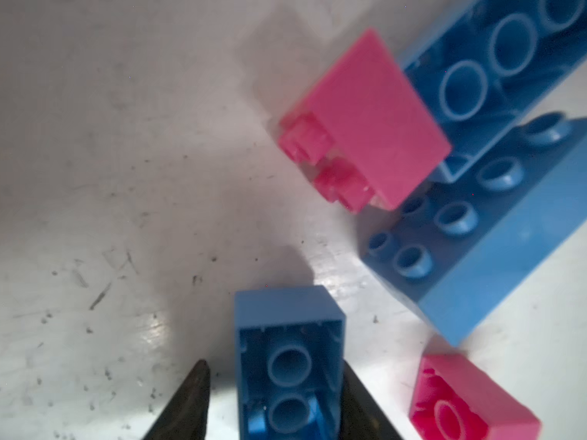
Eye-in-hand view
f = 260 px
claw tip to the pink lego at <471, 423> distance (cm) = 7.1
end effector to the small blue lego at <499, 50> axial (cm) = 1.9
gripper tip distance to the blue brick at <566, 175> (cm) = 10.2
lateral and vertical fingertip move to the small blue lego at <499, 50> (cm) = right 6.2; up 9.6
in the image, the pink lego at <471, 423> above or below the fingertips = below
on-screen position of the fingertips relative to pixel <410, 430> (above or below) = above
